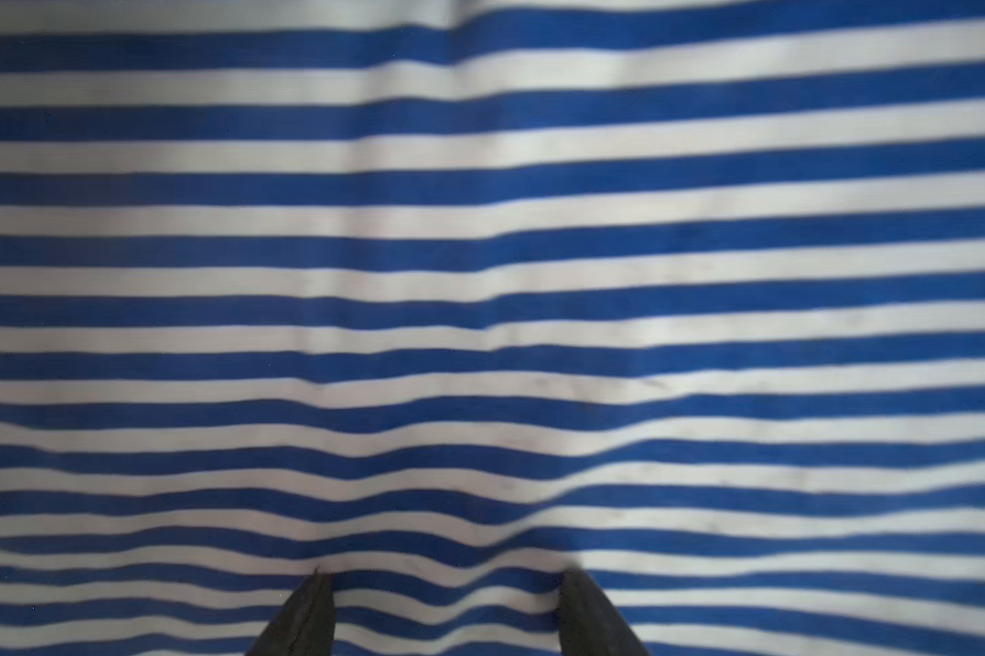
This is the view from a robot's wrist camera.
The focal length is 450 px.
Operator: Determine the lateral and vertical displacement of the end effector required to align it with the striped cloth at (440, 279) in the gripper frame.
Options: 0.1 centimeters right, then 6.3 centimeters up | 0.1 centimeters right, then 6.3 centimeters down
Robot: 0.1 centimeters right, then 6.3 centimeters up
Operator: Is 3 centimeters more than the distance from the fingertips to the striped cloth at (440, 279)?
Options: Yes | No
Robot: No
